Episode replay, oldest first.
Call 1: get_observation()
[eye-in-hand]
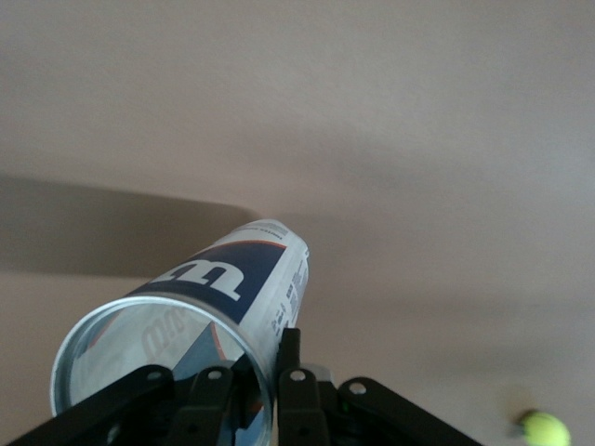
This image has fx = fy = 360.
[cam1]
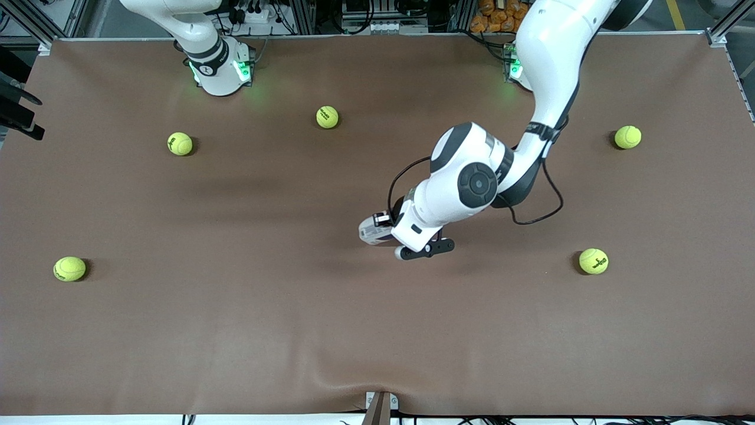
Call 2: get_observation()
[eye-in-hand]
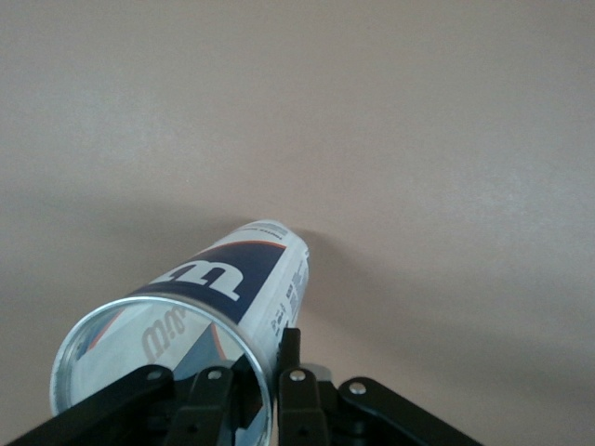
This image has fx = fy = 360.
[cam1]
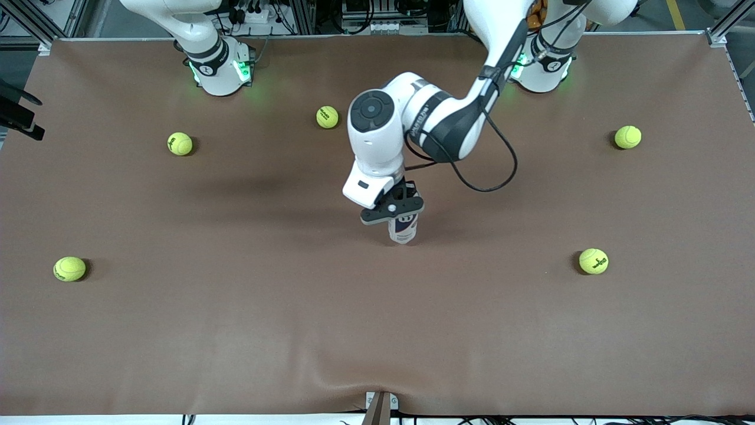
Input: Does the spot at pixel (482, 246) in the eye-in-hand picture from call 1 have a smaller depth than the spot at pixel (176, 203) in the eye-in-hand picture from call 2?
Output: no
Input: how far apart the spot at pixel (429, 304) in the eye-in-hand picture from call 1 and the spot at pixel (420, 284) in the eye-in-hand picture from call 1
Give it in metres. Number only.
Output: 0.036
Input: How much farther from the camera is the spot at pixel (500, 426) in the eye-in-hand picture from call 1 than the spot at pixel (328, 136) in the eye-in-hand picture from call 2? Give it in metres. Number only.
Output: 0.286
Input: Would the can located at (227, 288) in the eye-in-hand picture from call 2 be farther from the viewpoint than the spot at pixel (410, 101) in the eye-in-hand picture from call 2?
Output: no
